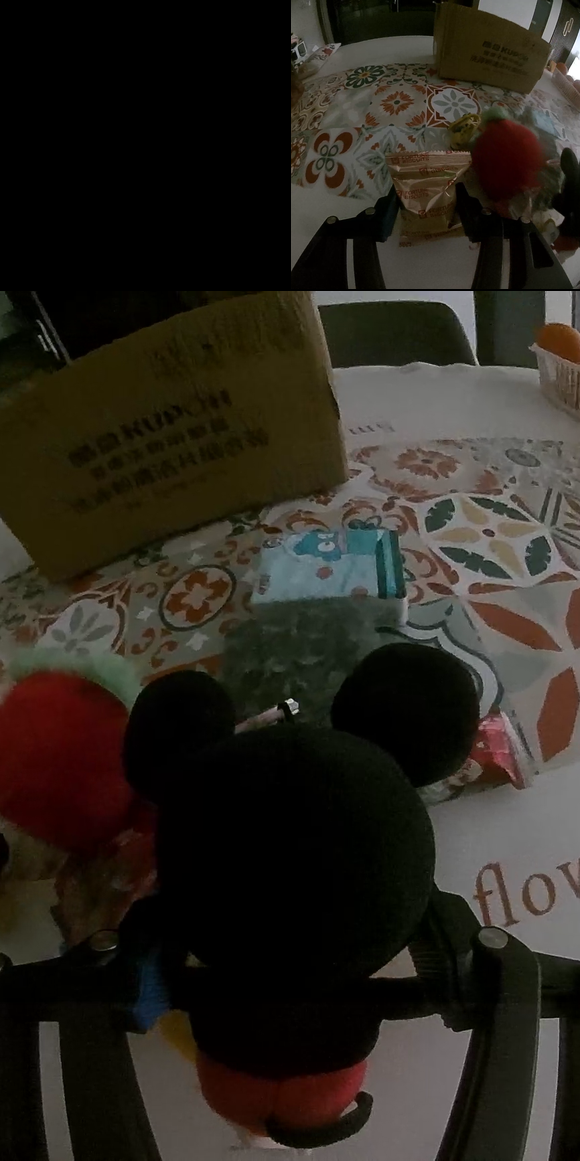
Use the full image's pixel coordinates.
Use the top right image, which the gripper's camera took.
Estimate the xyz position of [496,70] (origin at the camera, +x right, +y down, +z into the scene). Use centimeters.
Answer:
(12.2, -14.5, 22.0)

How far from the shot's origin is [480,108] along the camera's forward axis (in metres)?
0.218

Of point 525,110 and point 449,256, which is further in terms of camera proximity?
point 525,110

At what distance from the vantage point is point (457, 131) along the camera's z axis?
0.536ft

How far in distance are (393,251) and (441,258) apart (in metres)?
0.051

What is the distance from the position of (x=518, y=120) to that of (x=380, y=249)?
0.283 meters

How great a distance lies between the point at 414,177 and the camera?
0.096 meters

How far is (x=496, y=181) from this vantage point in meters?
0.113

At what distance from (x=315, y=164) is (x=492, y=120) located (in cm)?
23.6

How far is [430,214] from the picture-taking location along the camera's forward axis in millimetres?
89

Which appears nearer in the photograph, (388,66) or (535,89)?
(388,66)

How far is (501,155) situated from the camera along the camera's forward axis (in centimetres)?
10.6

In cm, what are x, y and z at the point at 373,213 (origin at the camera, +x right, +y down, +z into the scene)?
(-3.7, 4.2, 6.8)

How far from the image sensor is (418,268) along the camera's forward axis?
0.097 metres

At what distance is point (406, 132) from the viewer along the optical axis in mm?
178

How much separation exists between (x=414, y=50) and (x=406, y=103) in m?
0.244

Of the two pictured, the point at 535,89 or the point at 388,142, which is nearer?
the point at 388,142
